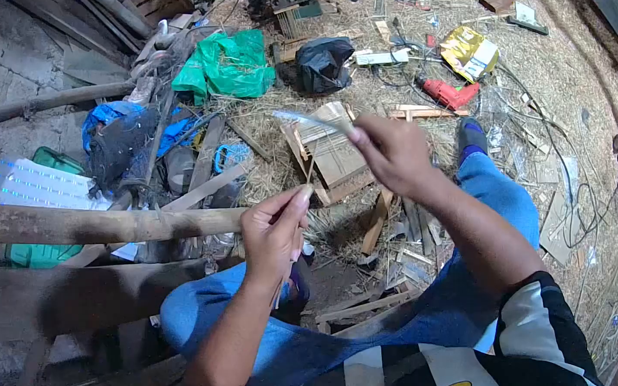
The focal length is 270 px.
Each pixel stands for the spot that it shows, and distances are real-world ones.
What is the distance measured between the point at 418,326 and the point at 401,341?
0.043 m

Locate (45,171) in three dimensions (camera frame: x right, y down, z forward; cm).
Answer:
(-93.5, -5.9, 59.8)

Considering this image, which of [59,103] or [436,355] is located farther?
[59,103]

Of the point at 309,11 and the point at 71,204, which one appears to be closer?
the point at 71,204

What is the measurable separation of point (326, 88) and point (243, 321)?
713mm

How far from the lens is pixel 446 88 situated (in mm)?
826

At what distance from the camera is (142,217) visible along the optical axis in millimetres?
551

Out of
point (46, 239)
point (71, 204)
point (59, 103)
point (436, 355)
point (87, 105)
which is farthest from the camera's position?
point (87, 105)

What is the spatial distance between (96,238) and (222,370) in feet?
1.358

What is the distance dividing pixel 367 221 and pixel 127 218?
0.687m

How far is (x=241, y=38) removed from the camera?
0.878m

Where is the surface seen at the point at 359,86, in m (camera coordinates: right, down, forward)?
(0.190, -0.384, 0.908)

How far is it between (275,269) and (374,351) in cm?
26.1

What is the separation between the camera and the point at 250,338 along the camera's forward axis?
0.315m

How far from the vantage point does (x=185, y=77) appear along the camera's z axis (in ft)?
2.558

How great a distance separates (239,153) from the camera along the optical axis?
35.97 inches

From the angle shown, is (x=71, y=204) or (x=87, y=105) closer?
(x=71, y=204)

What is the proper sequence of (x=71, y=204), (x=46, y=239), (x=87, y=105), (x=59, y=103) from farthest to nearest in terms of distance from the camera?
(x=87, y=105) → (x=59, y=103) → (x=71, y=204) → (x=46, y=239)

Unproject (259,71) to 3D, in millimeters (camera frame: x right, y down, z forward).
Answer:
(-167, -428, 862)

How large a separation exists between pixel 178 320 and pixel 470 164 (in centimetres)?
77.2

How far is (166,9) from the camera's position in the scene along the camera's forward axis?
114.1 centimetres

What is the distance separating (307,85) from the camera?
2.687 feet

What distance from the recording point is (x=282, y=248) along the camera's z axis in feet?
0.985
